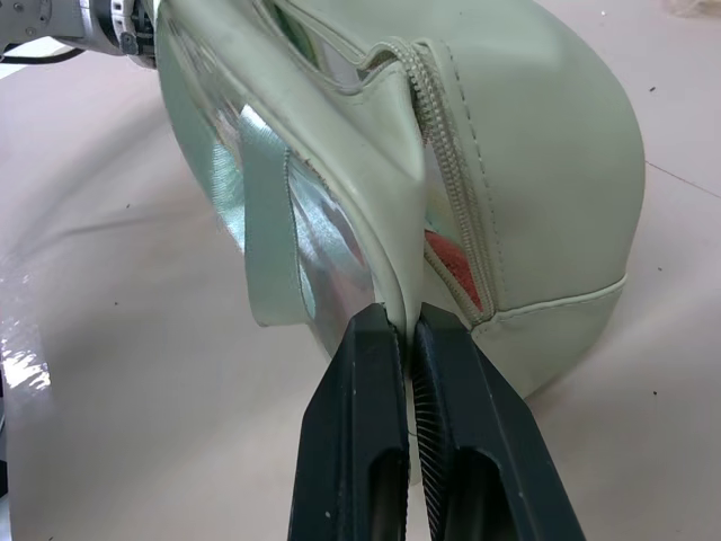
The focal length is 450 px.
Report the depth value at the spot at column 323, row 148. Use inches. -> 3.5 inches
which one closer to camera, the spot at column 240, row 425 or the spot at column 317, row 25? -> The spot at column 317, row 25
Report the point-to-point distance between the spot at column 317, row 25 and the spot at column 336, row 391. Use inches. -> 4.2 inches
Camera distance of the spot at column 314, row 112, in inches? -> 3.7 inches
The spot at column 70, row 149 — depth, in inches? -> 16.7 inches
Can you tell how much farther the camera is from the spot at column 325, row 185 than from the spot at column 336, row 391, in inches? -> 0.8 inches
How far does the spot at column 325, row 185 sit from the spot at column 314, row 112, in inches? -> 0.7 inches
